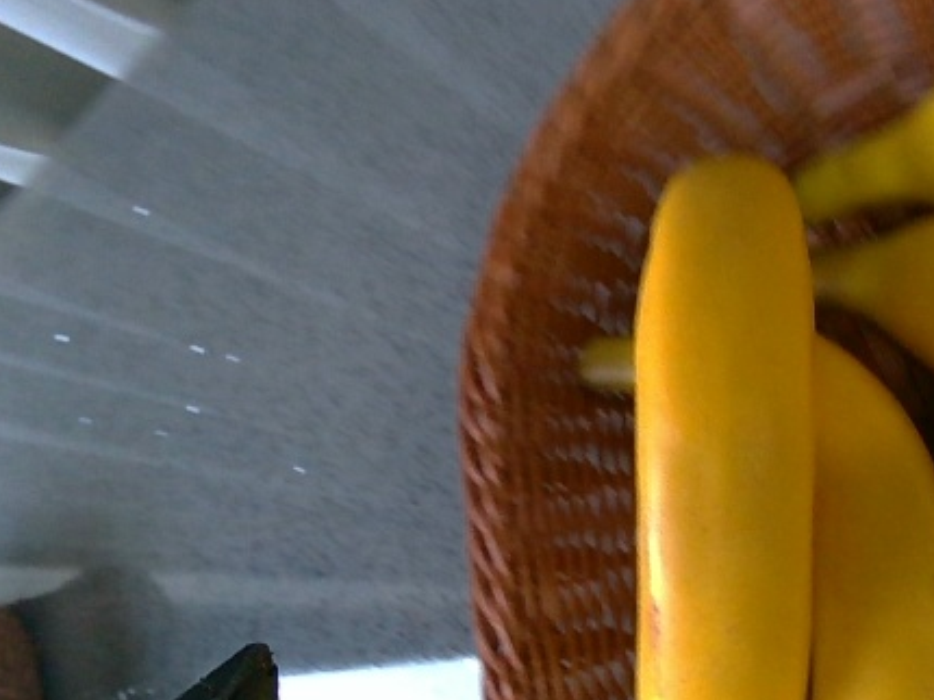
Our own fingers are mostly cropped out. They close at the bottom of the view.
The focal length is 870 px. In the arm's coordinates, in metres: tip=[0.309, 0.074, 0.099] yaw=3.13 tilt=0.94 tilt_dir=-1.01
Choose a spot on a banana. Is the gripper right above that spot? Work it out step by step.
Banana: at (726, 318)
Going straight down, the gripper lands at: (872, 679)
Error right in the image ~ -0.012 m
Error up in the image ~ 0.067 m
Image right, in the arm's axes = (cos(yaw), sin(yaw)) = (cos(3.13), sin(3.13)) = (-1.000, 0.012)
Image up, in the arm's axes = (-sin(yaw), cos(yaw)) = (-0.012, -1.000)
Move = error right * image right + error up * image up = -0.012 * (-1.000, 0.012) + 0.067 * (-0.012, -1.000) = (0.011, -0.067) m
Goal = tip + move = (0.309, 0.074) + (0.011, -0.067) = (0.320, 0.007) m
Length of the move = sqrt(0.011**2 + (-0.067)**2) = 0.068 m
Lined up (within 0.02 m)? 0.068 >= 0.02, so no
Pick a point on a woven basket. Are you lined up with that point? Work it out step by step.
Woven basket: at (770, 51)
Going straight down, the gripper lands at: (872, 679)
Error right in the image ~ -0.021 m
Error up in the image ~ 0.166 m
Image right, in the arm's axes = (cos(yaw), sin(yaw)) = (cos(3.13), sin(3.13)) = (-1.000, 0.012)
Image up, in the arm's axes = (-sin(yaw), cos(yaw)) = (-0.012, -1.000)
Move = error right * image right + error up * image up = -0.021 * (-1.000, 0.012) + 0.166 * (-0.012, -1.000) = (0.019, -0.166) m
Goal = tip + move = (0.309, 0.074) + (0.019, -0.166) = (0.328, -0.092) m
Length of the move = sqrt(0.019**2 + (-0.166)**2) = 0.167 m
Lined up (within 0.02 m)? 0.167 >= 0.02, so no
